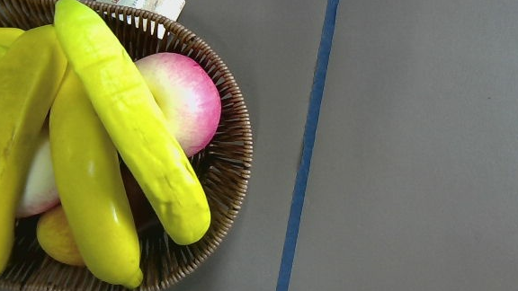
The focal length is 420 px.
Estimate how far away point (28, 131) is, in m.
0.28
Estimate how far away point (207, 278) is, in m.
0.36
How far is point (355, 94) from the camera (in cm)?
36.9
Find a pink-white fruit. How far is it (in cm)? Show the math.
Pixel: (185, 93)
Endpoints: (164, 52), (209, 140)
Size in pixels = √((209 - 164)² + (140 - 52)²) = 99 px
Actual size ≈ 7.4 cm
Distance from the camera = focal length × actual size / size in pixels = 420 × 7.4 / 99 = 31.4 cm
